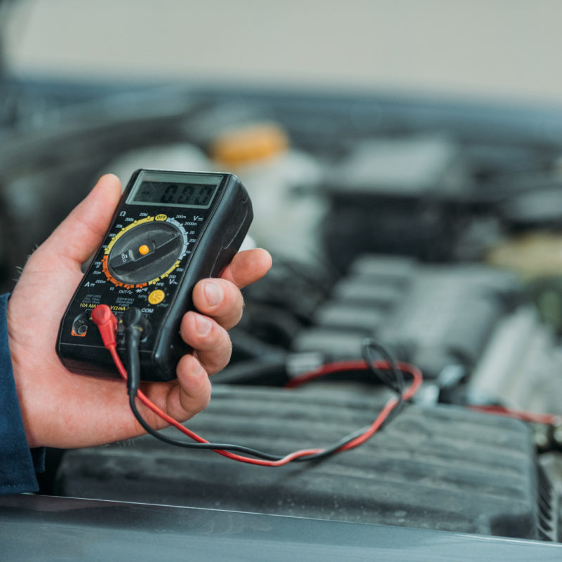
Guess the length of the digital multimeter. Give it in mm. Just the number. 134
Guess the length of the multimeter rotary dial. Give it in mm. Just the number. 50
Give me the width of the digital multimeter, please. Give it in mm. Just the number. 57
